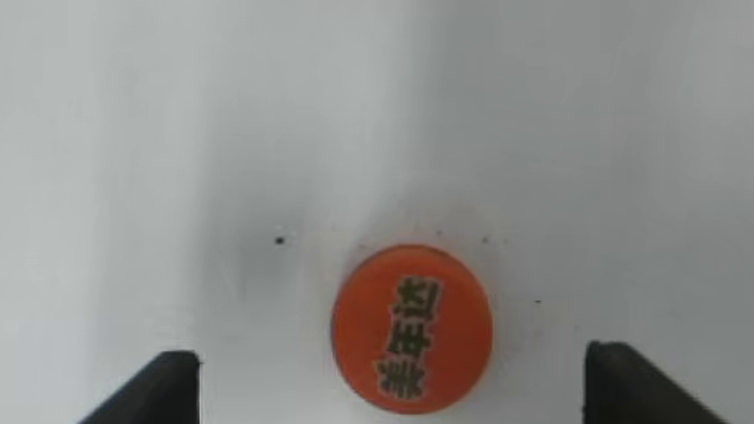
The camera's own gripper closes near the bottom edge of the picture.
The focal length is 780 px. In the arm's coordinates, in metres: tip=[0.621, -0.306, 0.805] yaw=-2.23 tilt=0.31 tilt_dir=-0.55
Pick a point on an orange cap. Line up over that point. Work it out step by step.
Orange cap: at (414, 318)
Going straight down, the gripper lands at: (394, 394)
Offset right in the picture ≈ 0.004 m
Offset up in the picture ≈ 0.013 m
Picture right, in the arm's axes = (cos(yaw), sin(yaw)) = (cos(-2.23), sin(-2.23)) = (-0.612, -0.790)
Picture up, in the arm's axes = (-sin(yaw), cos(yaw)) = (0.790, -0.612)
Move = offset right · picture right + offset up · picture up = 0.004 · (-0.612, -0.790) + 0.013 · (0.790, -0.612) = (0.008, -0.011) m
Goal = tip + move = (0.621, -0.306) + (0.008, -0.011) = (0.629, -0.317) m
Distance to move = √(0.008² + (-0.011)²) = 0.014 m
Lined up already (within 0.02 m)? 0.014 < 0.02, so yes
